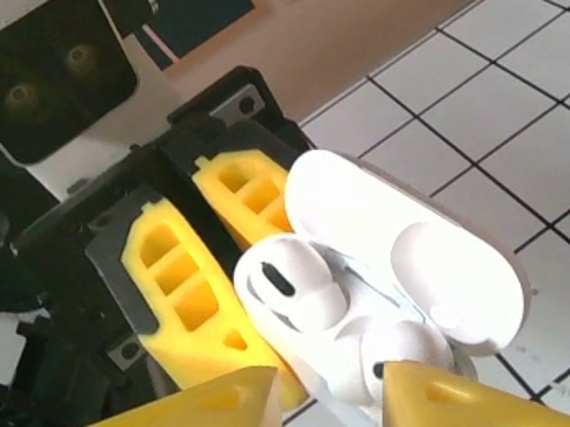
If a tracker's offset is estimated x minus true x (rightward positive), and it put the estimate on the earbuds @ 294,289 when the truth was the open lid @ 409,233, is the offset positive or negative? Negative
Moving the open lid @ 409,233 only sideways to close the gap with the earbuds @ 294,289, does it go left or right? Left
